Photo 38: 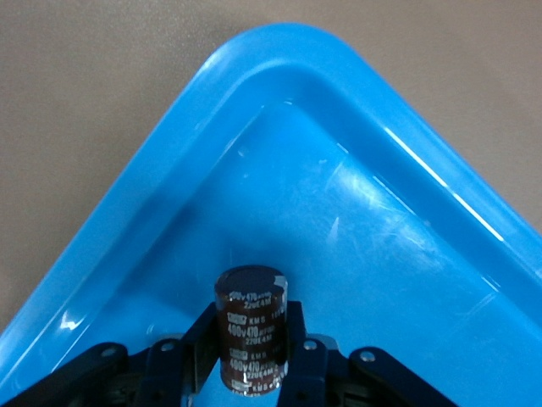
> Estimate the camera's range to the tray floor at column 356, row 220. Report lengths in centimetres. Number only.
15
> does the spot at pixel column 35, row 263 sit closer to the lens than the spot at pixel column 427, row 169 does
nope
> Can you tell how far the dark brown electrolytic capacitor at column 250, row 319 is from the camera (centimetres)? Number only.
12
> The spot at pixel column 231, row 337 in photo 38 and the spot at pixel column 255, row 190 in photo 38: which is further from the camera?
spot at pixel column 255, row 190 in photo 38
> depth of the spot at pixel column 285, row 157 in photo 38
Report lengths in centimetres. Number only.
15
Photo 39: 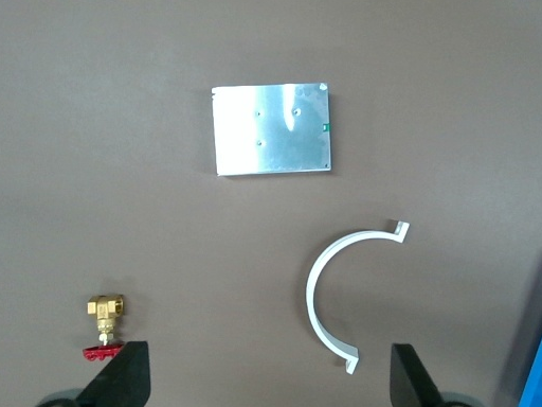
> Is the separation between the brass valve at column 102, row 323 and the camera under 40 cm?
nope
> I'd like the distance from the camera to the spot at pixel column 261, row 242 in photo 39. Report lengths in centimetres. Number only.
51
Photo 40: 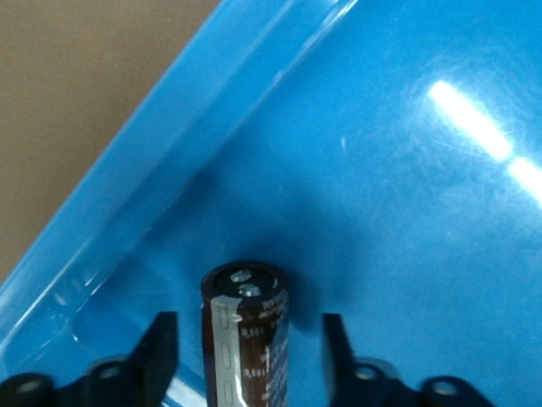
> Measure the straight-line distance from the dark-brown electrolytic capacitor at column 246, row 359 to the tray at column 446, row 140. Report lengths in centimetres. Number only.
10
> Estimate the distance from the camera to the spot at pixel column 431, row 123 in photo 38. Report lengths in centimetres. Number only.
15
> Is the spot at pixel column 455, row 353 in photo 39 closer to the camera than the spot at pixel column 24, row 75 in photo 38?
nope
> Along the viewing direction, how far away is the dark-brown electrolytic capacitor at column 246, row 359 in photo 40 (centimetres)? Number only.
14
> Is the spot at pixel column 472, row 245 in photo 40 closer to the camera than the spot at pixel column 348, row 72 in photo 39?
yep
